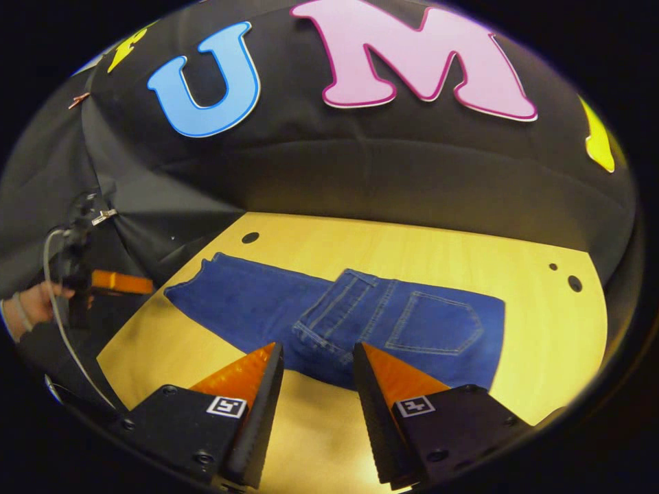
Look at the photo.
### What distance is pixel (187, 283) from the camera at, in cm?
Looks like 48.7 cm.

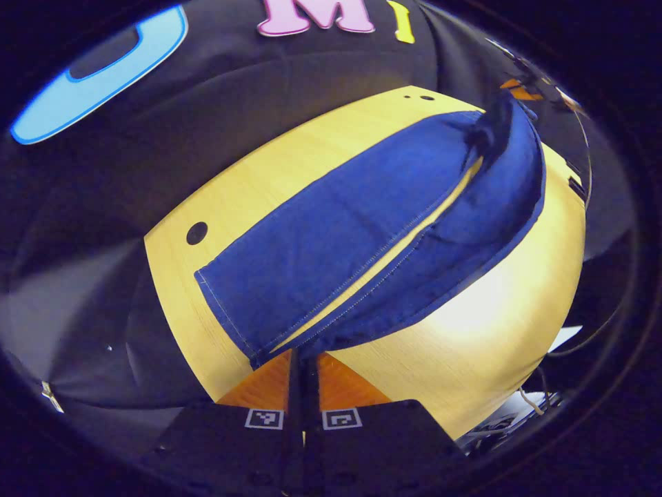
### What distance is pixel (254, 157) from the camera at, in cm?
Looks like 47.4 cm.

